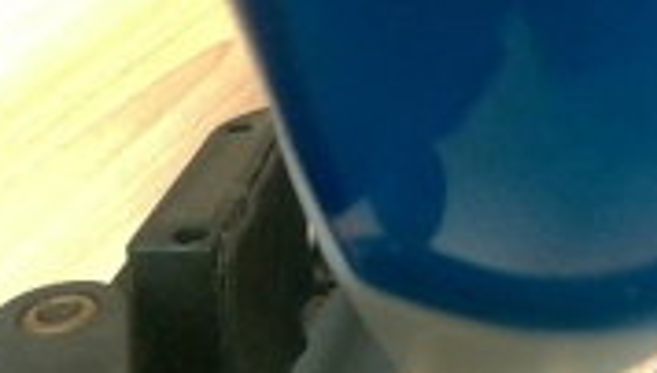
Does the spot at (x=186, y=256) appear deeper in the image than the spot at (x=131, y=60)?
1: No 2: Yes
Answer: 1: No
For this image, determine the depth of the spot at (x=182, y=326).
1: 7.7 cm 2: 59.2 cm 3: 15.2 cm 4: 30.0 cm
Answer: 1: 7.7 cm
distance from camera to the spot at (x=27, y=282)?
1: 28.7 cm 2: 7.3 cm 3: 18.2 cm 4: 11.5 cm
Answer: 3: 18.2 cm
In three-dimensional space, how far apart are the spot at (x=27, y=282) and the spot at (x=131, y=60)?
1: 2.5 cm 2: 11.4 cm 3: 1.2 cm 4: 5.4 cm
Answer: 4: 5.4 cm
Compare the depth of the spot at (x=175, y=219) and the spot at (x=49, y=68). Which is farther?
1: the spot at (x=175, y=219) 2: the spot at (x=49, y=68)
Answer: 2: the spot at (x=49, y=68)
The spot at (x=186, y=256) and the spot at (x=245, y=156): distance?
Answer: 2.0 cm
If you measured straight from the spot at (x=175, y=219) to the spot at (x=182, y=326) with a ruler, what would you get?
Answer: 1.1 cm
